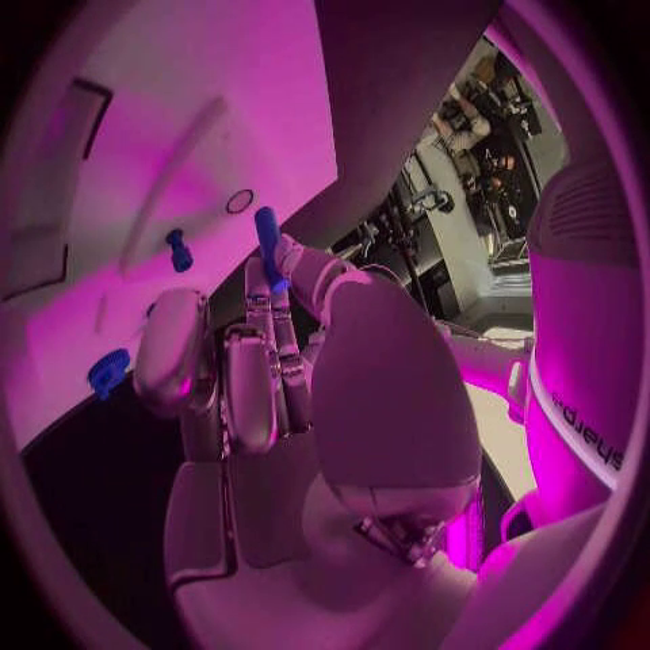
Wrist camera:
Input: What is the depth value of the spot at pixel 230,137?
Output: about 0.069 metres
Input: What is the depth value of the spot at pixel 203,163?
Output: about 0.070 metres
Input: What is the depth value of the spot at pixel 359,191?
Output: about 0.292 metres
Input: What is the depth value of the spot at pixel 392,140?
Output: about 0.175 metres
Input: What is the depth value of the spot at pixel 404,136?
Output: about 0.176 metres
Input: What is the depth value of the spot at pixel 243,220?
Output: about 0.143 metres
